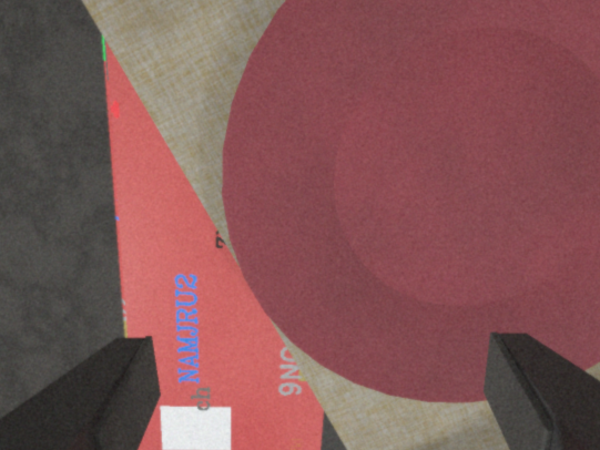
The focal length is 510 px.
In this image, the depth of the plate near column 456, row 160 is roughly 233 mm.
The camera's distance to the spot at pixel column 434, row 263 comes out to 252 mm.
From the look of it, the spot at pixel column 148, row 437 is 296 mm from the camera.
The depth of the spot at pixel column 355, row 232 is 245 mm.
